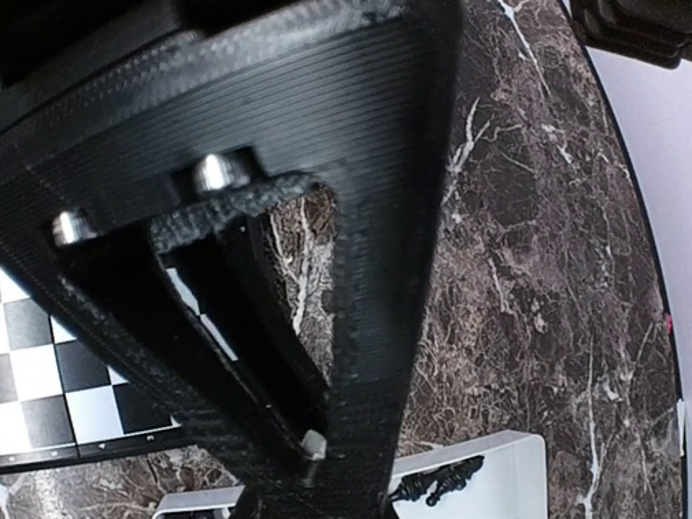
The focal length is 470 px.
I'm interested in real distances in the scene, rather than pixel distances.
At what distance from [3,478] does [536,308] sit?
0.414 m

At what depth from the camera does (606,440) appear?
356mm

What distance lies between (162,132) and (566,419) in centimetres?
39.4

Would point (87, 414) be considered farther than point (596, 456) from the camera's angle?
No

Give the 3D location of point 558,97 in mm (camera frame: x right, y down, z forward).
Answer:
(208, -156, 408)

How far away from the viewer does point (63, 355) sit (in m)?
0.245

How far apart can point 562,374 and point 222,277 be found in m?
0.351

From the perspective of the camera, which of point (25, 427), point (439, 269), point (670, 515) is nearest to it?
point (25, 427)

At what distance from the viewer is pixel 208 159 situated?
4.5cm

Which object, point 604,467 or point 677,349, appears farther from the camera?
point 677,349

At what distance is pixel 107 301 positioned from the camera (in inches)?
2.23

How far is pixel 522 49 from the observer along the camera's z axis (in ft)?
1.339

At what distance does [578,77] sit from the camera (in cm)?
42.3

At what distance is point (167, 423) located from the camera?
0.256 m

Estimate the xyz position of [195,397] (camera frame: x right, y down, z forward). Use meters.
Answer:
(-0.021, 0.020, 0.063)

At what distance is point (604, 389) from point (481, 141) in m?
0.241

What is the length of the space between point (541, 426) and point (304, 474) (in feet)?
1.085

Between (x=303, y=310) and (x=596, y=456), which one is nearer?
(x=303, y=310)

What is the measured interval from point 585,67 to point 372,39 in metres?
0.503

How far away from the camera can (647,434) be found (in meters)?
0.371

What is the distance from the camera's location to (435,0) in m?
0.037

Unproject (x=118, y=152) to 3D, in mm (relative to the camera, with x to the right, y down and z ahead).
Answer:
(-23, -11, 43)

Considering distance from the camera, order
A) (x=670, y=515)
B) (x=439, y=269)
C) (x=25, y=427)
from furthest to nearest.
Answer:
1. (x=670, y=515)
2. (x=439, y=269)
3. (x=25, y=427)
